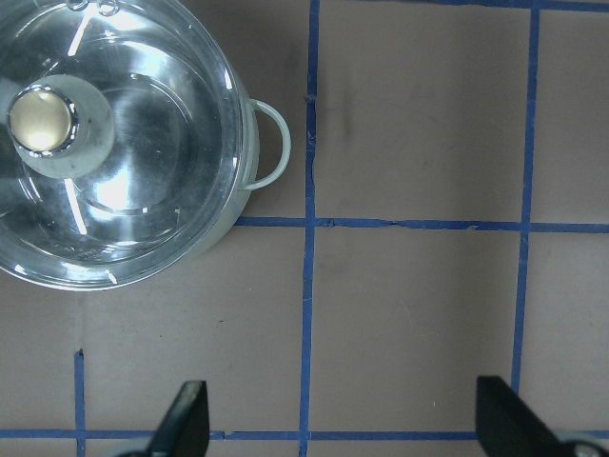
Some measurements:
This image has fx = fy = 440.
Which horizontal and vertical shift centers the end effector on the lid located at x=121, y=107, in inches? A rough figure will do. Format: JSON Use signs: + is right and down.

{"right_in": -7, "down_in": -6}

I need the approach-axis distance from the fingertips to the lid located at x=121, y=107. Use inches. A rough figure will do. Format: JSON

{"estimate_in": 10}

